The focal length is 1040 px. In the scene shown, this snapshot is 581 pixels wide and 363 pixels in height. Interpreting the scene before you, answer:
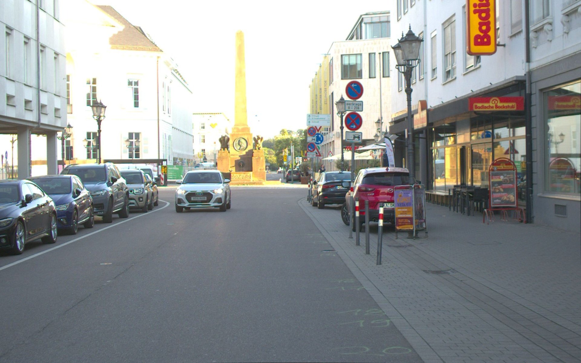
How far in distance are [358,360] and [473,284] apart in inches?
251

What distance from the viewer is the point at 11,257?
19.0m

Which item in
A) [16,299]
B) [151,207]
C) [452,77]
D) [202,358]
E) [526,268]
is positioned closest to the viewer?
[202,358]

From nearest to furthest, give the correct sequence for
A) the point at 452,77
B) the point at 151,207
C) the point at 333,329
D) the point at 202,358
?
the point at 202,358, the point at 333,329, the point at 151,207, the point at 452,77

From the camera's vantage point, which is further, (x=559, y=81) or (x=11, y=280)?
(x=559, y=81)

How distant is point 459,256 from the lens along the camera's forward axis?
59.8ft

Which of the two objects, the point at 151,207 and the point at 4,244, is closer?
the point at 4,244

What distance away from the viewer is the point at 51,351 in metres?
8.77

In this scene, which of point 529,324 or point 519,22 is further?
point 519,22

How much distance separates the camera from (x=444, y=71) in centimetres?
4203

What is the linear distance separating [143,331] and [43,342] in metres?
1.00

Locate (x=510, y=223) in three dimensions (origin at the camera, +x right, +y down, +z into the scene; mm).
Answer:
(5669, 1166, 26521)

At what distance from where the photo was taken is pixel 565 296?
41.2 ft

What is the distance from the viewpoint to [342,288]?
43.7 ft

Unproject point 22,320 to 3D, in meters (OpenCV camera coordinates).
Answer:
(-2.73, 1.45, 10.63)

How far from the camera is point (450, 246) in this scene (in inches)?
806

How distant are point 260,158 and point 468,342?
6902 centimetres

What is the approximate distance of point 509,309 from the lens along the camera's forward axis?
1169 centimetres

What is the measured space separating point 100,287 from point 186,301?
1667 millimetres

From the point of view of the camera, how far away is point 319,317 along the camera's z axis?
10.9 meters

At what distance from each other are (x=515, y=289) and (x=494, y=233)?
10.1 meters

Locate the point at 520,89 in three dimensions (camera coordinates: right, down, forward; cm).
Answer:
(587, -221, 2627)

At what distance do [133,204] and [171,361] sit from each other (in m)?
24.6
